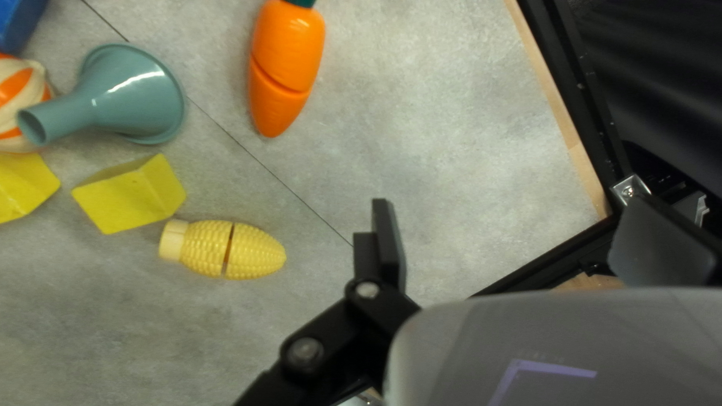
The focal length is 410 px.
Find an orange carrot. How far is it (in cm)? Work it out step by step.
Location: (290, 52)
Endpoints: (249, 64), (317, 71)
Size in the image = √((317 − 249)² + (71 − 64)²) = 68 px
Physical size ≈ 3.3 cm
Depth = focal length × physical size / size in the image = 410 × 3.3 / 68 = 19.9 cm
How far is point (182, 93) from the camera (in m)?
0.22
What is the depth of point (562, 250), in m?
0.32
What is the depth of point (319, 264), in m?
0.31
